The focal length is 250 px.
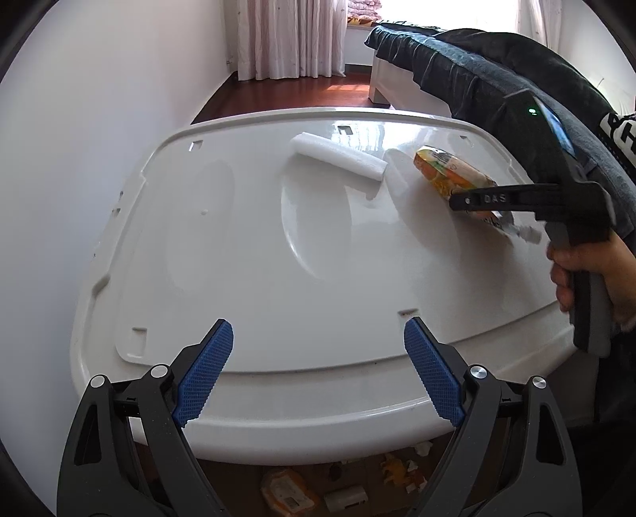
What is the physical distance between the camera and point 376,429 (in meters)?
0.13

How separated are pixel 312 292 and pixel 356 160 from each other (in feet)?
0.52

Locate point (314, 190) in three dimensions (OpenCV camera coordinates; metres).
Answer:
(-0.006, -0.072, 0.251)

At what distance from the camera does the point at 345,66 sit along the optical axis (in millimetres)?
1498

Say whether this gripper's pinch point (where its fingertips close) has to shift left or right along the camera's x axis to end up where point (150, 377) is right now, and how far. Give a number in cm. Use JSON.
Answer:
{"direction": "left", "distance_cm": 5.6}

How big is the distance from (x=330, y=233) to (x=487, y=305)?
160 millimetres

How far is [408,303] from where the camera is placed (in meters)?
0.18

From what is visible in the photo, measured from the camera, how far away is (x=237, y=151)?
29.2 centimetres

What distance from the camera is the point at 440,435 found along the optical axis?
0.13 m

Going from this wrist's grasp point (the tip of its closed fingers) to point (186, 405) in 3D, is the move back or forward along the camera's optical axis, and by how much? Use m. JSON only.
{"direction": "back", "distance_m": 0.071}

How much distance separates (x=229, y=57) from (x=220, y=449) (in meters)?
2.05

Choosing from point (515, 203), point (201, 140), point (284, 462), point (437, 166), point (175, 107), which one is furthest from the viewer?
point (175, 107)

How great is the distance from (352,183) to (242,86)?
1.76 m

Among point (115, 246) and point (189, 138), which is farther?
point (189, 138)

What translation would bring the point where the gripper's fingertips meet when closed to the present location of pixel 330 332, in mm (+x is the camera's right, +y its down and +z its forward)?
(7, 18, 39)

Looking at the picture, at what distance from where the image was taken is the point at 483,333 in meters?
0.17

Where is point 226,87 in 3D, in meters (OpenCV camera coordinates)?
(-0.639, -1.164, 1.275)

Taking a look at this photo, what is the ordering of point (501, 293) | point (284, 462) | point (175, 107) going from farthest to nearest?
point (175, 107) > point (501, 293) > point (284, 462)

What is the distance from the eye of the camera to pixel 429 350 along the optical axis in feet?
0.27

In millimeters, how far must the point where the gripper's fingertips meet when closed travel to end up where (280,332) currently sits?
51

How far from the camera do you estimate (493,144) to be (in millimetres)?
343

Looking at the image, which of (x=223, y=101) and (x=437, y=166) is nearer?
(x=437, y=166)

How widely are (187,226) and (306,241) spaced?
0.411ft

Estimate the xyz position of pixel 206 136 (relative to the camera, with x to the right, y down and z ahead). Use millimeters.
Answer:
(-177, -190, 317)

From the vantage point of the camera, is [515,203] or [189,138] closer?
[515,203]

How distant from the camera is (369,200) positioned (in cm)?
24.5

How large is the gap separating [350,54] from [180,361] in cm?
213.6
